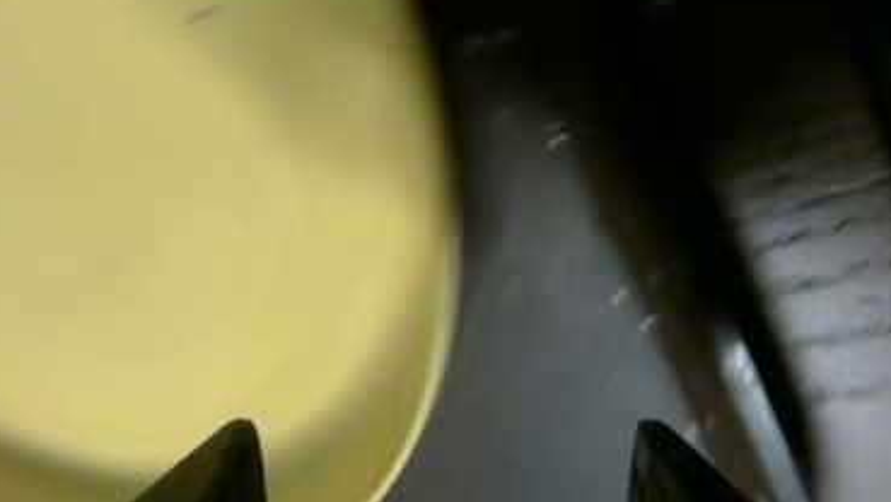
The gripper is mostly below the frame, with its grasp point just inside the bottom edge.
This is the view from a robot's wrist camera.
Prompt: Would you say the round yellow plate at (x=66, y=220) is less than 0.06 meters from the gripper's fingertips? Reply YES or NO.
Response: NO

